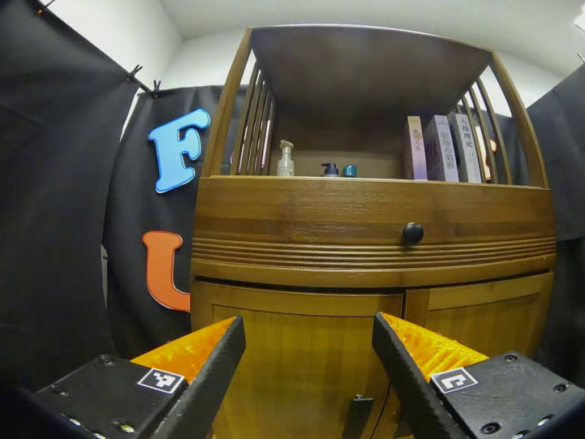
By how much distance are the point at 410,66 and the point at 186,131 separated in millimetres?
729

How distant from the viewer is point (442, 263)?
0.890 feet

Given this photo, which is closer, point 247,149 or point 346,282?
point 346,282

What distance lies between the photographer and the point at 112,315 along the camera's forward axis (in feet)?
2.234

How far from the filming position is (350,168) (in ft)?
2.069

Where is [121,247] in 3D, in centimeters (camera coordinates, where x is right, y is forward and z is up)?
(-55.3, 70.1, -10.8)

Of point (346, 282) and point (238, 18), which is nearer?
point (346, 282)

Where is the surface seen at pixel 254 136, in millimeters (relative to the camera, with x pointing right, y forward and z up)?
(-88, 545, 207)

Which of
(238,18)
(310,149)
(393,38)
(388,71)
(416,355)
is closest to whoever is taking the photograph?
(416,355)

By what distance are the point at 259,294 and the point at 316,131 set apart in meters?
0.556

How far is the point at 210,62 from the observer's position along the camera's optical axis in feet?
4.246

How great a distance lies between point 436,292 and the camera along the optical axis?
0.265 metres

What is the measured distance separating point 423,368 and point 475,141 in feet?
1.993

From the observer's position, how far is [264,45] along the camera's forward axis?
446 millimetres

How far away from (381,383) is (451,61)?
72.7 centimetres

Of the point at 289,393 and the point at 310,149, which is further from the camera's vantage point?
the point at 310,149

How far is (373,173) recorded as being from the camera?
661 millimetres

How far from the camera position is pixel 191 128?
79.6cm

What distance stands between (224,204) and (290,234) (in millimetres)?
90

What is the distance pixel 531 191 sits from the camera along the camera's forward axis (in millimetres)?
263

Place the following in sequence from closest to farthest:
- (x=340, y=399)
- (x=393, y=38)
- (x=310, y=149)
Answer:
(x=340, y=399) < (x=393, y=38) < (x=310, y=149)

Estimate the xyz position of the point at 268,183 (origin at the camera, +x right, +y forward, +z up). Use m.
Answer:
(-0.030, 0.310, 0.049)
